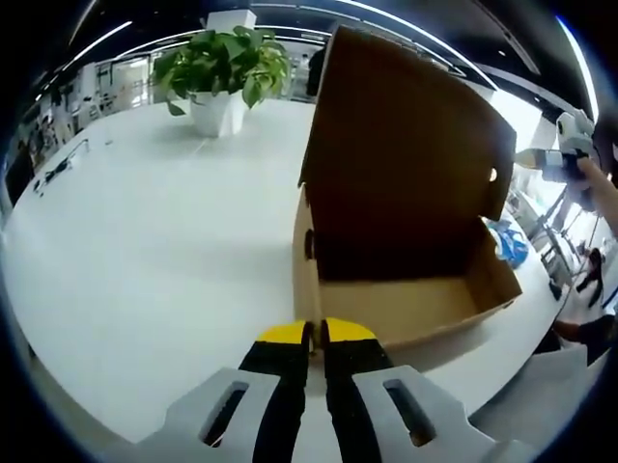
1. What's the depth of pixel (324, 396) in this frame? In cm, please. Leave out the unit.
13.9
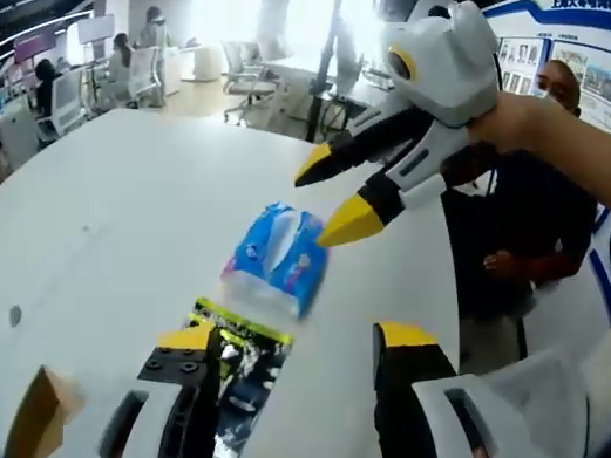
2. What's the depth of the soft blue tissue pack at (277, 257) in this frame? In cm, please. Leave out the unit.
26.8
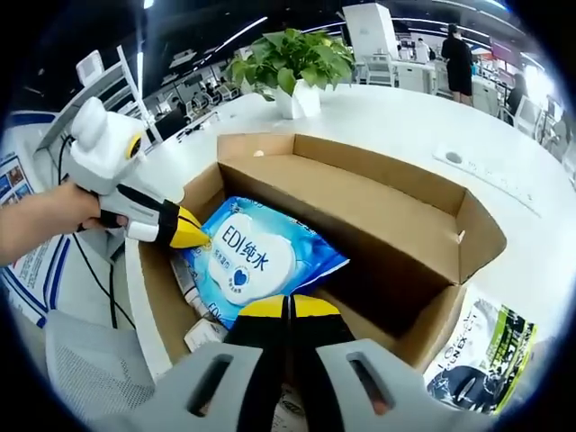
3. What's the depth of pixel (131, 262) in this frame? In cm, please. Leave out the unit.
29.4
